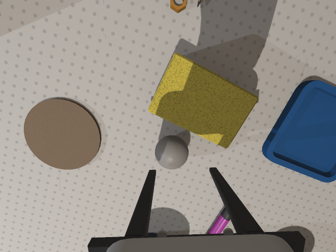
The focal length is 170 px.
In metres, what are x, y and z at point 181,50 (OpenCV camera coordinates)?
(0.015, -0.085, 0.190)

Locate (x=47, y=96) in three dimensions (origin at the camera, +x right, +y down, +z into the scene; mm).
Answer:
(-142, -35, 200)

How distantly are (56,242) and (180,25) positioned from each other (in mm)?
346

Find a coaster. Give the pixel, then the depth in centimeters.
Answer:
[62, 133], 20.8 centimeters

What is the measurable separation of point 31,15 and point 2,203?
24.8 centimetres

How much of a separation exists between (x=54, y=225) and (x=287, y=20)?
401 millimetres

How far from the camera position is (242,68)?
19.7cm

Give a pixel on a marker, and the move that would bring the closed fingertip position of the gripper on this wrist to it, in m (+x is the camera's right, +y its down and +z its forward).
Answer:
(220, 222), offset (0.059, 0.090, 0.062)

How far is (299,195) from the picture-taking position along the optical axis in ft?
0.80

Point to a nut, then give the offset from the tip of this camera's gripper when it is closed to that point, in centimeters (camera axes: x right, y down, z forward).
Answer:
(177, 7), offset (-0.6, -16.6, -0.5)

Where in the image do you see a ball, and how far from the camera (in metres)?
(171, 152), 0.181 metres

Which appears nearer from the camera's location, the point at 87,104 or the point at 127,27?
the point at 127,27

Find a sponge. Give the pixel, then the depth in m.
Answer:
(202, 101), 0.167 m

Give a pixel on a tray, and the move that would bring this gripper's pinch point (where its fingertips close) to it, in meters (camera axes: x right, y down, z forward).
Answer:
(306, 132), offset (0.162, -0.038, 0.039)

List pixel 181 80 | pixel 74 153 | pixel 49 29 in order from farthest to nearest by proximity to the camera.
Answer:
1. pixel 74 153
2. pixel 49 29
3. pixel 181 80

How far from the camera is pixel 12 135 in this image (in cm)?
21.1

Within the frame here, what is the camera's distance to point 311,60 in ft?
0.64

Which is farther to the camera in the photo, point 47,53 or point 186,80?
point 47,53

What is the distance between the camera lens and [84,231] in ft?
0.83

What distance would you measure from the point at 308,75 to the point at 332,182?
0.526 feet

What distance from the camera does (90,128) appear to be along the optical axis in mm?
207

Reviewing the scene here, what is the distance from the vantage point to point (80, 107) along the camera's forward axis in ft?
0.66

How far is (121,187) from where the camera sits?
234mm
